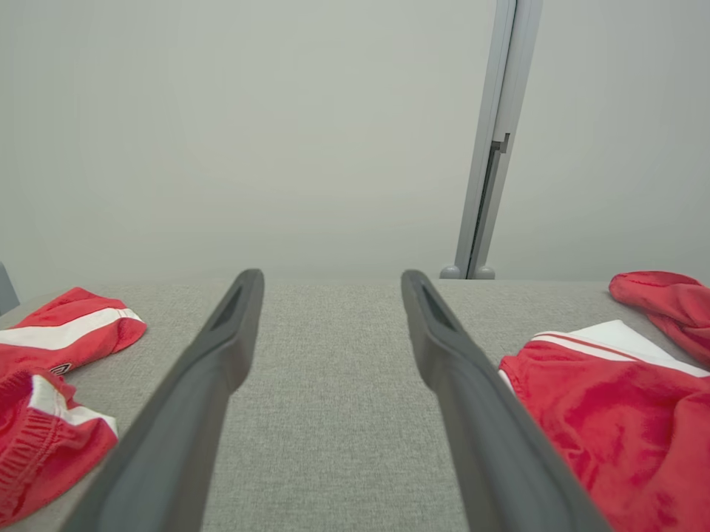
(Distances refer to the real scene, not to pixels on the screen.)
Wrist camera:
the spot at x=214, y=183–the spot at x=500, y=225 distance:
21 in.
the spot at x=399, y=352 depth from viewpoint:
12 in.
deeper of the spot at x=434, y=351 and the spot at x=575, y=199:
The spot at x=575, y=199.
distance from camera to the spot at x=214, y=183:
26 in.
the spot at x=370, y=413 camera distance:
10 in.
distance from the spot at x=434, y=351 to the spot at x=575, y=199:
29 in.
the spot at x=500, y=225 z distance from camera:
28 in.
